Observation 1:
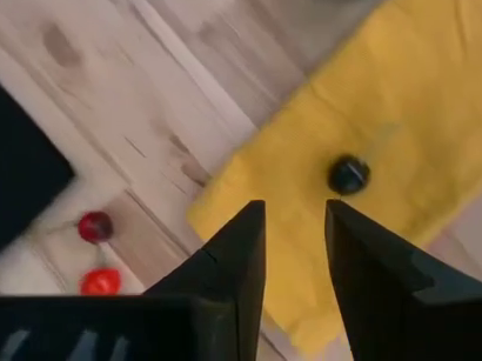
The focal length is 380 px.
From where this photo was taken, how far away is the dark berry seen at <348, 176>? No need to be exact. 219 millimetres
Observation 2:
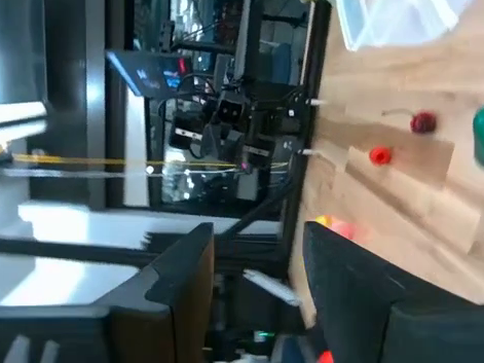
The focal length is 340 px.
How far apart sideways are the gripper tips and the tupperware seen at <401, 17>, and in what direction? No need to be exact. 152 millimetres to the right
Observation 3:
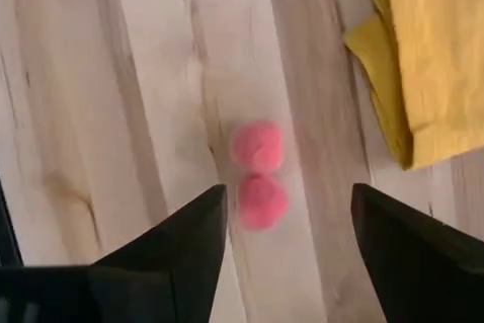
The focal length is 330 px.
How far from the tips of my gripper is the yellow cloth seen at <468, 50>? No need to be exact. 165 millimetres
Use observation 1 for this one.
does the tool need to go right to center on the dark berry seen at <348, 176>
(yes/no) yes
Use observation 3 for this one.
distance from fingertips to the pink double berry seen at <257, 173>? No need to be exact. 89 millimetres
